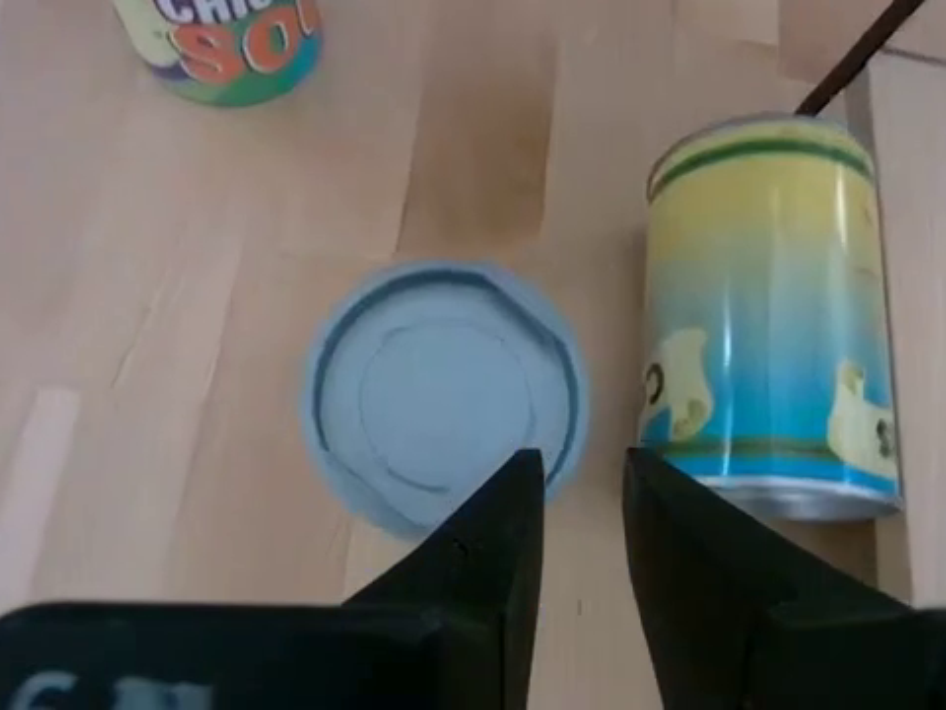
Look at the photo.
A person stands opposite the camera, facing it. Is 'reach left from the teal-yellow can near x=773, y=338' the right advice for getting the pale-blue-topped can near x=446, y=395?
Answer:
No
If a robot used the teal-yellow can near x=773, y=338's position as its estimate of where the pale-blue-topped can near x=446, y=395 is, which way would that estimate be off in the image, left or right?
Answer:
Right
